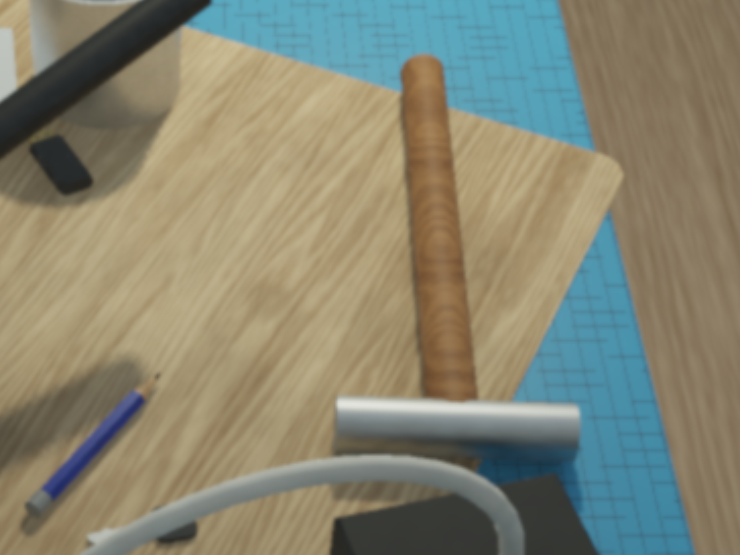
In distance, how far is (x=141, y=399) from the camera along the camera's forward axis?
81.0 cm

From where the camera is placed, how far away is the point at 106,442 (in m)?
0.792

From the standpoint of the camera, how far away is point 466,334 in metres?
0.839

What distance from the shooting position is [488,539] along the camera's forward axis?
2.425 feet

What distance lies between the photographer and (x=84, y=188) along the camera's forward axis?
3.031 feet

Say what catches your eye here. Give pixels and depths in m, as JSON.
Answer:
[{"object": "plug", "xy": [59, 163], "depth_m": 0.926}, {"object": "hammer", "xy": [446, 324], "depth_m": 0.839}, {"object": "pencil", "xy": [88, 450], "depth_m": 0.783}]
